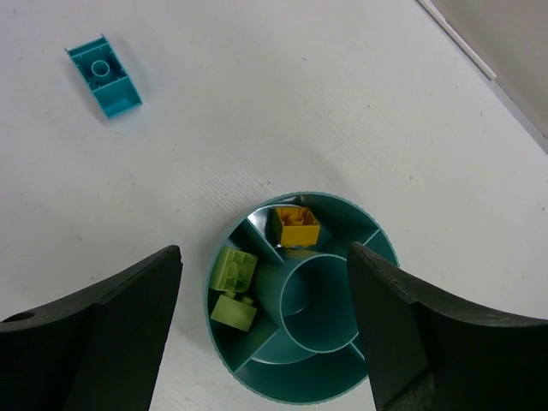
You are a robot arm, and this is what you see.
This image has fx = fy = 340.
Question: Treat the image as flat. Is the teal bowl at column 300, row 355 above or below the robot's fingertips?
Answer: The teal bowl at column 300, row 355 appears below the robot's fingertips in the image.

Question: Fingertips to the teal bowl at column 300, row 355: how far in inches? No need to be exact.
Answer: The teal bowl at column 300, row 355 is located 7 in from the end effector's fingertips.

